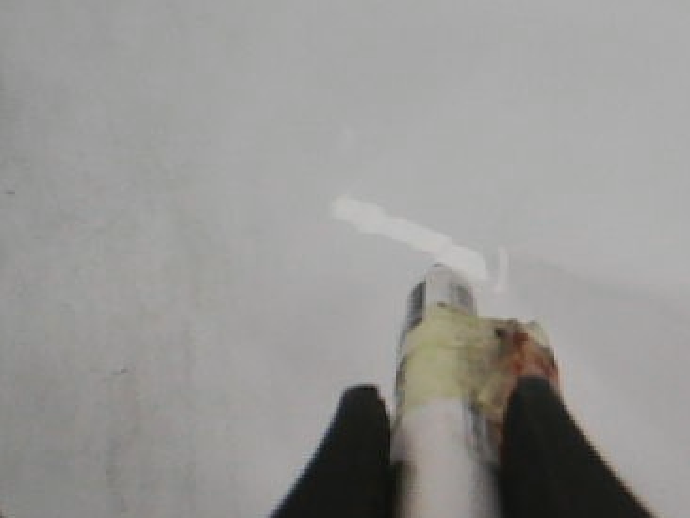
Of the spot at pixel (261,136) and the spot at pixel (640,317), which one is farther from the camera? That would be the spot at pixel (261,136).
Of the spot at pixel (117,398) and the spot at pixel (451,336), which one is farther from the camera? That would be the spot at pixel (117,398).
How far are the spot at pixel (589,274) and the spot at pixel (117,398) from each other? They're about 18.6 cm apart.
Can you tell if the spot at pixel (615,262) is more than 10 cm away from the camera? yes
How far is the spot at pixel (664,166) from where the picture was taken? Roughly 22.3 cm.
